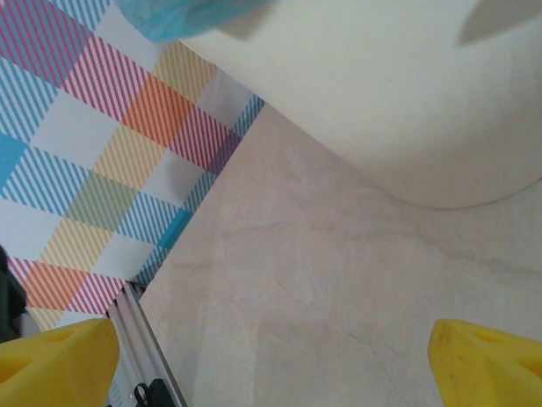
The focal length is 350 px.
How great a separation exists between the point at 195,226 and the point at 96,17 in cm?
32.7

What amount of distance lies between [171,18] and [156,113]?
44.2 cm

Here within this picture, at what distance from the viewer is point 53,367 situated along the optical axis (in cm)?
6.7

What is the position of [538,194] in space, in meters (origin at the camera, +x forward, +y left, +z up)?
(0.293, -0.228, 0.007)

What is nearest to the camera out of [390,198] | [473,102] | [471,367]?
[471,367]

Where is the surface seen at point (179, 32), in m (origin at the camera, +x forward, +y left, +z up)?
(0.136, 0.036, 0.068)

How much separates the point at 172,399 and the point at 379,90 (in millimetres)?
489

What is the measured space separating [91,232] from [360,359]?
0.467 meters

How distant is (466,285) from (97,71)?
1.690ft

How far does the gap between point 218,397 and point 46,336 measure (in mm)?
410

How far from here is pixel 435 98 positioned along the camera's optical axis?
0.160 m

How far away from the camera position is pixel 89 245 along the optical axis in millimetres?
581

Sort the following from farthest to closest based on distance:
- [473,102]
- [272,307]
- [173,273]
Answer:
[173,273] > [272,307] > [473,102]

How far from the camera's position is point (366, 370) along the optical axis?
1.084 ft

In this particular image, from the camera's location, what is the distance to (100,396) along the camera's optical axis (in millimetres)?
85

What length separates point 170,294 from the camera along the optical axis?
0.558m

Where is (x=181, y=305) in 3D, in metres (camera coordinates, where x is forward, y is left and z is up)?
(0.533, 0.139, -0.159)

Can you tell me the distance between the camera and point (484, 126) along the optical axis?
0.185 metres

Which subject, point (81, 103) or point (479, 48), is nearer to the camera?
point (479, 48)

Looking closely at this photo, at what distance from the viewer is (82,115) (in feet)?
1.597

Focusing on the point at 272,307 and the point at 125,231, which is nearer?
the point at 272,307

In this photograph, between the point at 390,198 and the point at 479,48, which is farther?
the point at 390,198

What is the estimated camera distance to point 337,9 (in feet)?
0.366
